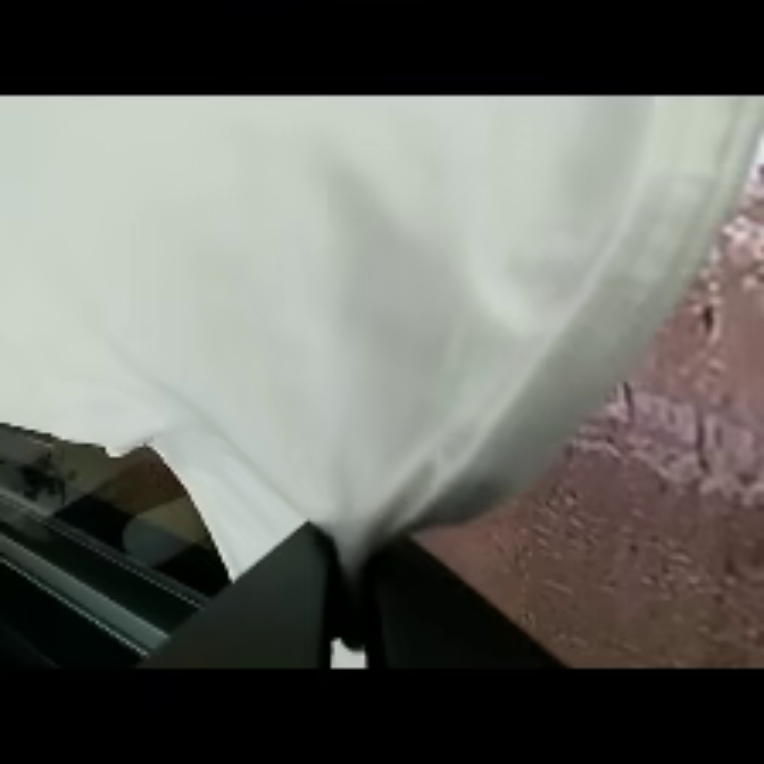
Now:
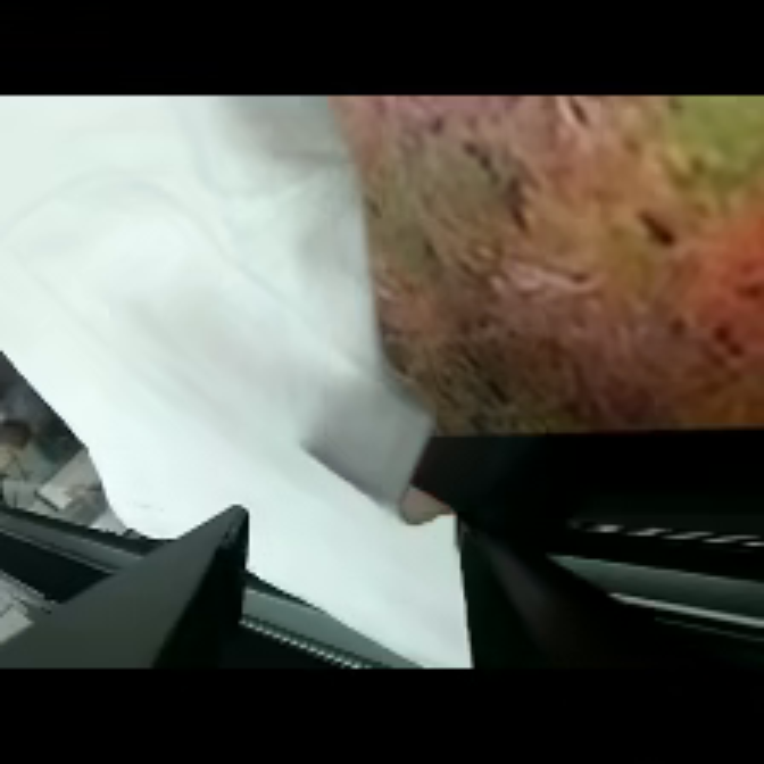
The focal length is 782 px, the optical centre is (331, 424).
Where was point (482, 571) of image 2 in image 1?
on the gripper
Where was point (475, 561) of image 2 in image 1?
on the gripper
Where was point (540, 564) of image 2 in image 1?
on the gripper
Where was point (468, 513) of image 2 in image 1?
on the gripper
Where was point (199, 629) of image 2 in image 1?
on the gripper
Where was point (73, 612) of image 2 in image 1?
on the gripper
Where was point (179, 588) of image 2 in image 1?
on the gripper
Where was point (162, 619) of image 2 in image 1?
on the gripper
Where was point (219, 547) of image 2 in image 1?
on the gripper
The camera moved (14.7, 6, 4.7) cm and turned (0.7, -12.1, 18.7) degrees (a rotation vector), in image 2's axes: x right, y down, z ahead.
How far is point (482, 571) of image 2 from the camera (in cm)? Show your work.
Same point in image 1: it moves with the camera, so can't triangulate
Depth by eye ≈ 14.4 cm
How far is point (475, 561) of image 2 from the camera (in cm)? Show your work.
Same point in image 1: it moves with the camera, so can't triangulate
Depth by eye ≈ 14.9 cm
